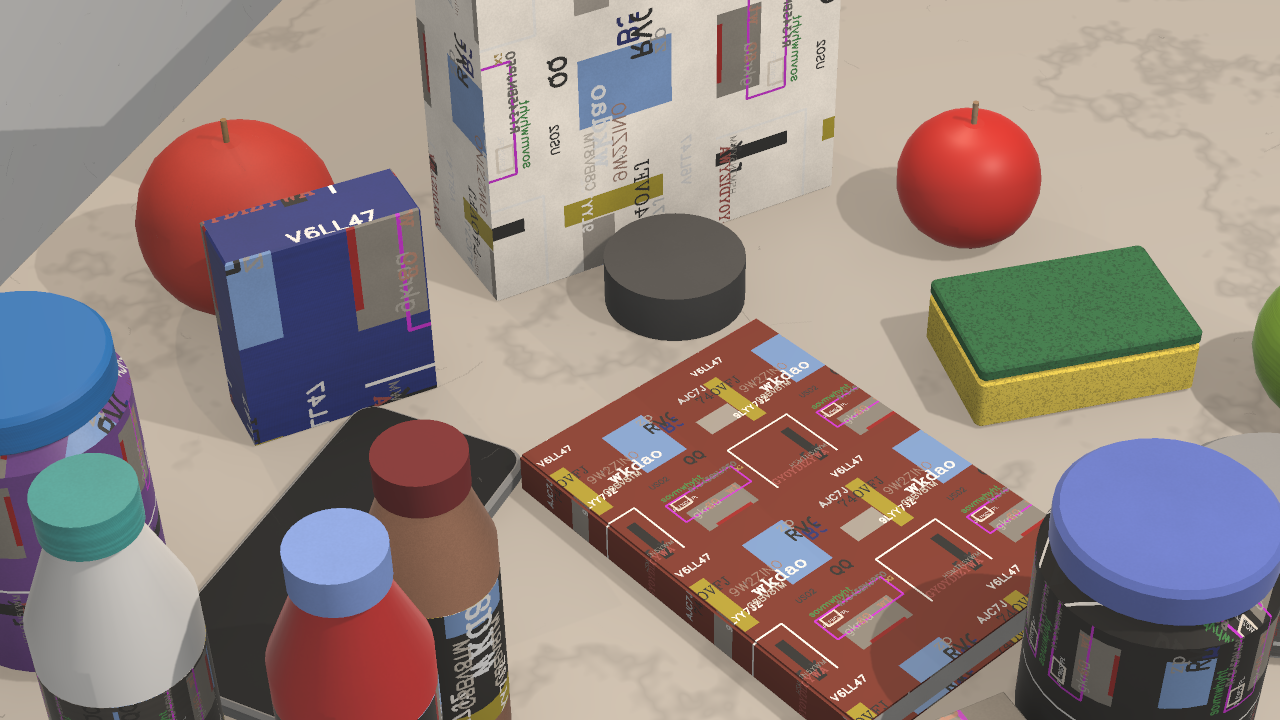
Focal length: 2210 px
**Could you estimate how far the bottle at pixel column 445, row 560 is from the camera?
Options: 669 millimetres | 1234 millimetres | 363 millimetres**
669 millimetres

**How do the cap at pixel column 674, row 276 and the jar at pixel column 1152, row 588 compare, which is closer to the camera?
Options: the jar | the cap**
the jar

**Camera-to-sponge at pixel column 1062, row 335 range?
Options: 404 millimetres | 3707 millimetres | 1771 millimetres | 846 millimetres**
846 millimetres

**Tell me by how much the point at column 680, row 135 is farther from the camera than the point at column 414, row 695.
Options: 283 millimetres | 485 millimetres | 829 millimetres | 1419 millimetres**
283 millimetres

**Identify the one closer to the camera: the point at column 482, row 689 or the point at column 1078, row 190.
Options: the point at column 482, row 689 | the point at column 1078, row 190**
the point at column 482, row 689

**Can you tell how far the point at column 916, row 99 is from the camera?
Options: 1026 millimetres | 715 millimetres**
1026 millimetres

